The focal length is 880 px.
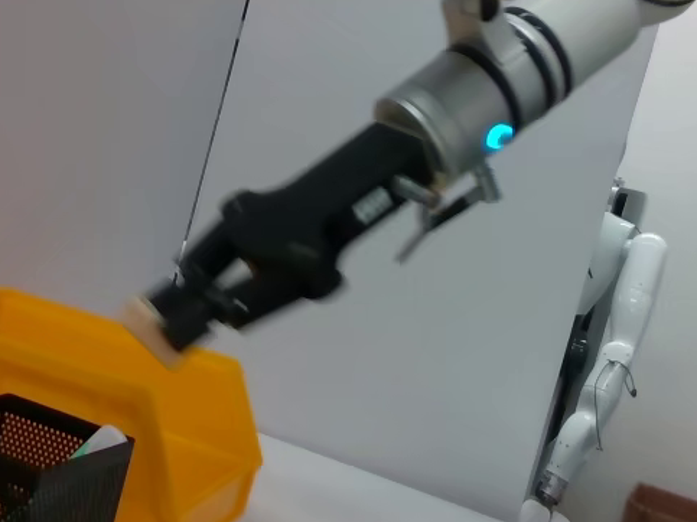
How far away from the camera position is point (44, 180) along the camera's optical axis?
0.679 meters

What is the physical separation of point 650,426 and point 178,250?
2021 millimetres

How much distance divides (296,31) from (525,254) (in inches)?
12.65

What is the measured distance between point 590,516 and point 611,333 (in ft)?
2.362

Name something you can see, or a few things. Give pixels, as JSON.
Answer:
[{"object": "eraser", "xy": [149, 332]}]

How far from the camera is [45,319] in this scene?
0.612m

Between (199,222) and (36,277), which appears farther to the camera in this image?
(199,222)

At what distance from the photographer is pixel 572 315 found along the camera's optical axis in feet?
2.668

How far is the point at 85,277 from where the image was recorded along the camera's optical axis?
0.768m

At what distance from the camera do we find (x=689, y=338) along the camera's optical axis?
253.7 centimetres

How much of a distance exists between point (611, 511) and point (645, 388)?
37.6 centimetres

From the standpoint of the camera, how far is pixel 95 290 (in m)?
0.788

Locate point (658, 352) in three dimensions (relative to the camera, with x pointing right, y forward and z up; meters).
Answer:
(0.895, 2.558, -0.265)

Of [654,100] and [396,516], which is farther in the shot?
[654,100]

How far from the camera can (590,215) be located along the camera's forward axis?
812mm

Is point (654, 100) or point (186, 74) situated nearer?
point (186, 74)

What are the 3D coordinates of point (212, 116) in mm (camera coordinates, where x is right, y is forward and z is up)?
(-140, 905, 149)

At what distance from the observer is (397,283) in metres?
0.857
